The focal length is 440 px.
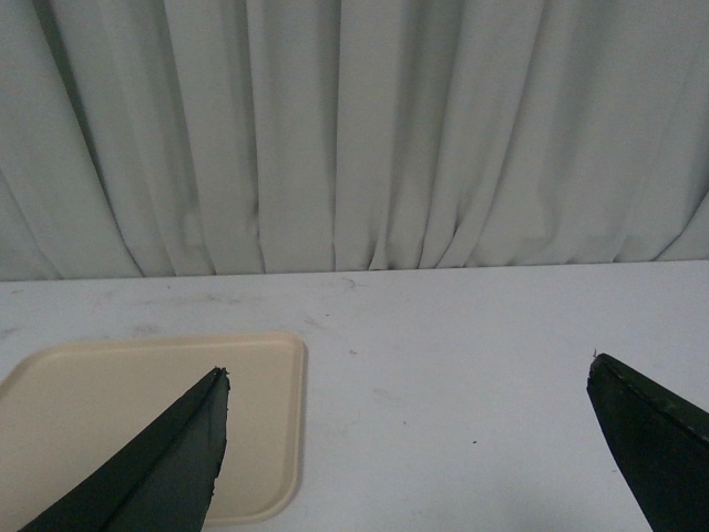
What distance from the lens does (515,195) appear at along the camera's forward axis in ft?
1.911

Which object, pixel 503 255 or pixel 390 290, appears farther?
pixel 503 255

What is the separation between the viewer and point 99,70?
1.587 ft

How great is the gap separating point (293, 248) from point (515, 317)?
310 millimetres

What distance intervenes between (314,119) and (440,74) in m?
0.152

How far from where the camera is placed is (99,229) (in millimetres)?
590

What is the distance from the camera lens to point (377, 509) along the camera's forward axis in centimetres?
34.5

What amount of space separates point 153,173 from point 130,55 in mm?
129

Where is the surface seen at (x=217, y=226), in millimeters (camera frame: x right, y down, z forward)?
(-182, -60, 585)

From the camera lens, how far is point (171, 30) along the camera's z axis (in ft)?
1.449

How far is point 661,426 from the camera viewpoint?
0.254ft

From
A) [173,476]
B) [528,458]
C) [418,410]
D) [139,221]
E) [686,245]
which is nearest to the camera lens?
[173,476]

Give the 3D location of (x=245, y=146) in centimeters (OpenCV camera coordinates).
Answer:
(-13.0, -14.8, 52.2)

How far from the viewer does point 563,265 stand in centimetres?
66.8

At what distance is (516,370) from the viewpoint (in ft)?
1.572

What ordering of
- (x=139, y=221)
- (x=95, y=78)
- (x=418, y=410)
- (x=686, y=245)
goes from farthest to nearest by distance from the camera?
(x=686, y=245), (x=139, y=221), (x=95, y=78), (x=418, y=410)

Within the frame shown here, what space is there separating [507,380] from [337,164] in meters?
0.314

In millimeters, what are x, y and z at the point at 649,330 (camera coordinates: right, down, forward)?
(361, 73, 535)

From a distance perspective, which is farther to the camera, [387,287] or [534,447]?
[387,287]

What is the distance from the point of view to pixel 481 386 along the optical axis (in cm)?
45.8

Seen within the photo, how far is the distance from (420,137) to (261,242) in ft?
0.825

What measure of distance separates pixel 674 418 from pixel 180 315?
1.861 feet

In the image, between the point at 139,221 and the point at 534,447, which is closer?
the point at 534,447
